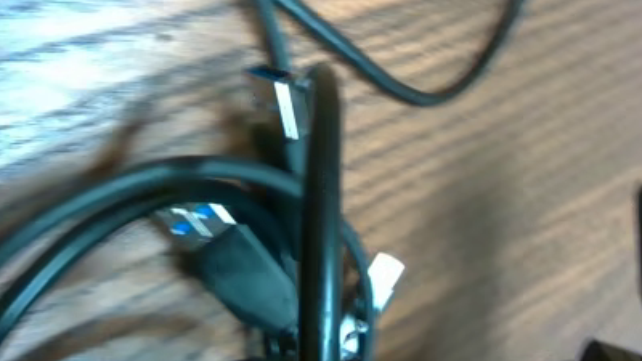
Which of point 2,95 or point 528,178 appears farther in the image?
point 528,178

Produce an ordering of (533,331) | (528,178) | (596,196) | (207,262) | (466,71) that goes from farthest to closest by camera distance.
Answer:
(596,196), (533,331), (528,178), (466,71), (207,262)

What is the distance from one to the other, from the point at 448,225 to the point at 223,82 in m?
0.100

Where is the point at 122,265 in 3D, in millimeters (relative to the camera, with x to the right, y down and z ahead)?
(-43, 18, 112)

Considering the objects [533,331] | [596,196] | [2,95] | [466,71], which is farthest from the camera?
[596,196]

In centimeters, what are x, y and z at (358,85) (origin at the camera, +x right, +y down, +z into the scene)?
(1.1, -2.7, 14.9)

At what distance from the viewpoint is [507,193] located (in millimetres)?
207

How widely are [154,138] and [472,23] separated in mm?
117

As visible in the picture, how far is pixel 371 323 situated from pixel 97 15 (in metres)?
0.103

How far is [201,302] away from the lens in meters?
0.125

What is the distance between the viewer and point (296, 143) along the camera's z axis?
119mm

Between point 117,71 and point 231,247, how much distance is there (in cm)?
4.4

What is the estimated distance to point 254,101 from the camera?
0.418 ft

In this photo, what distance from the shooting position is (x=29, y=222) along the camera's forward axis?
0.318ft

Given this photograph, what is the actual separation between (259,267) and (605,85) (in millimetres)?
209

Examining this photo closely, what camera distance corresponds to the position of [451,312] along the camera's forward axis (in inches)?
7.62

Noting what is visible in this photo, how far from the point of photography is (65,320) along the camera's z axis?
105 mm

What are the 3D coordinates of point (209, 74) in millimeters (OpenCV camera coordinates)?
(-25, -24, 119)

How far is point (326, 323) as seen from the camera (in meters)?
0.069

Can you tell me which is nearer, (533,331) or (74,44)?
(74,44)

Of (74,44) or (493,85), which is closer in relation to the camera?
(74,44)

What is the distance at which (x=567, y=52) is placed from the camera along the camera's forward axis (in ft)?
0.728
